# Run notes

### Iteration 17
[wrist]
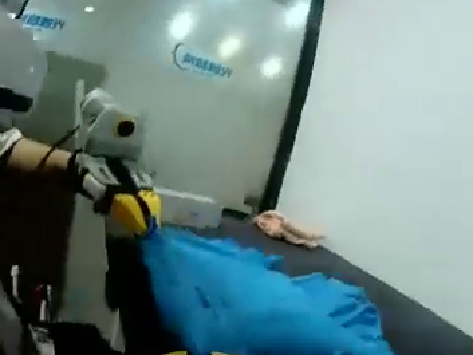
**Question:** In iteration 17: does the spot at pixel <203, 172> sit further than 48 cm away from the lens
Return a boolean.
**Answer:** True


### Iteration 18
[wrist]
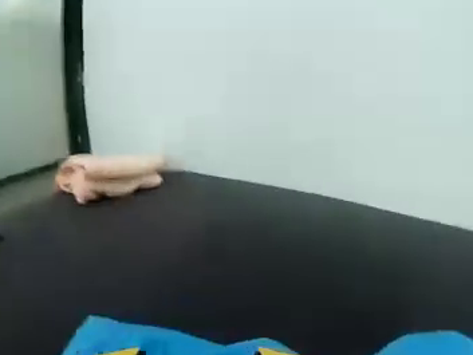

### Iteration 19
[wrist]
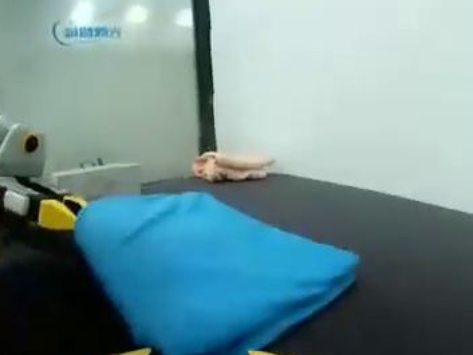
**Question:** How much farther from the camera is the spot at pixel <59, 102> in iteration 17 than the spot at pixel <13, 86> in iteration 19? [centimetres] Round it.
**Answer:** 14 cm

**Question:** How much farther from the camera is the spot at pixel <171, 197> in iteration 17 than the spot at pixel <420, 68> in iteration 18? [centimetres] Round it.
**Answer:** 30 cm

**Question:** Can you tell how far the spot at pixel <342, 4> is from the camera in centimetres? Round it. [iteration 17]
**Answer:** About 106 cm

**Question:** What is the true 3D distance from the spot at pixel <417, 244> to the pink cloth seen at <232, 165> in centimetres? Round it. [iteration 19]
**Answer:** About 49 cm

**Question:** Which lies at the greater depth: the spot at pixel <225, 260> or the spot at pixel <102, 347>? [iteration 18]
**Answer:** The spot at pixel <225, 260>

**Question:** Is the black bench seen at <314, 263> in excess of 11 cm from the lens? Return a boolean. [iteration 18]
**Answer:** True

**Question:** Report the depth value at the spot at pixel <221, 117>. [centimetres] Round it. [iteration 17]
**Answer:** About 108 cm

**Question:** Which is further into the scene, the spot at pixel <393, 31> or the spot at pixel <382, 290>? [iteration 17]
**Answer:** The spot at pixel <393, 31>

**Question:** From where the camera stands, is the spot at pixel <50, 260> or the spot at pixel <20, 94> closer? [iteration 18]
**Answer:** The spot at pixel <50, 260>

